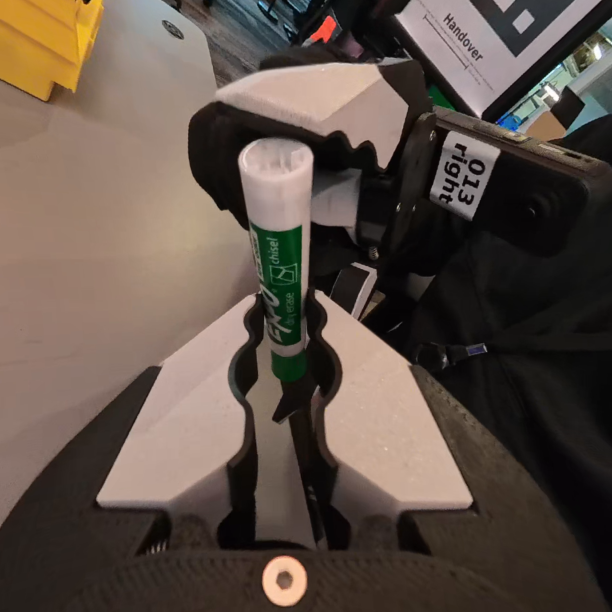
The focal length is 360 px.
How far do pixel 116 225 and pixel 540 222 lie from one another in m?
0.31

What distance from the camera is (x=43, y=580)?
0.156ft

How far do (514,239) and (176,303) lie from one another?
0.25 meters

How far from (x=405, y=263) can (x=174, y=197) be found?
0.28 meters

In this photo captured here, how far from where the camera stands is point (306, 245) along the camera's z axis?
115 millimetres

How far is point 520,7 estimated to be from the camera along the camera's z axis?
53.9 cm

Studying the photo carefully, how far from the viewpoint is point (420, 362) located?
34.2 centimetres

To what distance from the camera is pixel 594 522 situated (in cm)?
23.7

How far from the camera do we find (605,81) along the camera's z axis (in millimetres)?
4624

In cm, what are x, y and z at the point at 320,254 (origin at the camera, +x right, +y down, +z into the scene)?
(0.8, -2.9, 21.6)

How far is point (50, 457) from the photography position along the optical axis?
7.57 inches

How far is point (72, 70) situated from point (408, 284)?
0.42m

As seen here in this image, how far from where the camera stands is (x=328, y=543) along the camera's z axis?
30.2 centimetres

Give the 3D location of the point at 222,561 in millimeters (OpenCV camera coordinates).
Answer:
(-12, 37, 48)

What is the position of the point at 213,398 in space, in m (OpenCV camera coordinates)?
(-0.022, 0.022, 0.082)

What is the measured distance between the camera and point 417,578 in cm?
4.8

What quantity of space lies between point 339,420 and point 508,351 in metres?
0.28
